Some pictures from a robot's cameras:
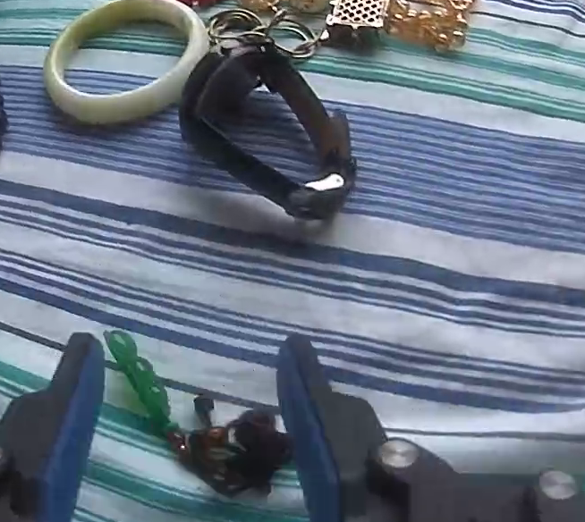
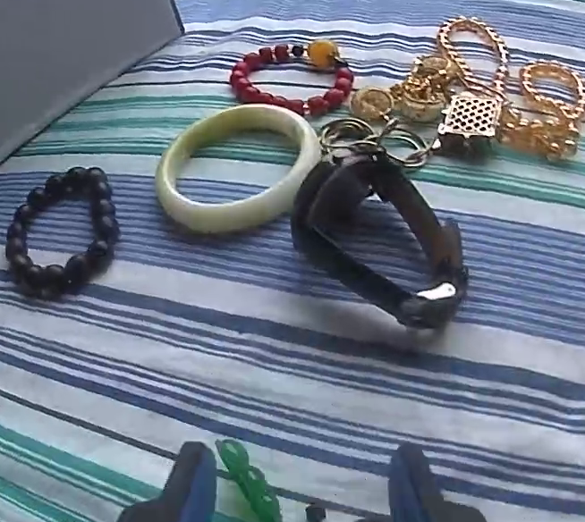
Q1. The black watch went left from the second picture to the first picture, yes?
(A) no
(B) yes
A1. (B)

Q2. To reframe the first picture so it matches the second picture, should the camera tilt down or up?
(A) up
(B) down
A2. (A)

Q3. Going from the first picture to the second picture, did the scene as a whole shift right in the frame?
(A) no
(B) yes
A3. (B)

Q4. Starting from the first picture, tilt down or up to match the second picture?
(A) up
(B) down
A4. (A)

